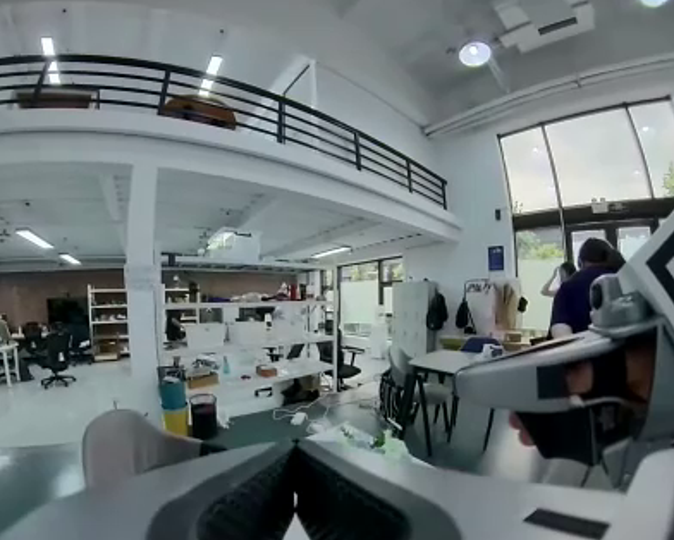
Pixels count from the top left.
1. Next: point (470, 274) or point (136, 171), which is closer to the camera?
point (136, 171)
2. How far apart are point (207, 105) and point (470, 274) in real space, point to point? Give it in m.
4.93
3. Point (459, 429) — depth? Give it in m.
2.14
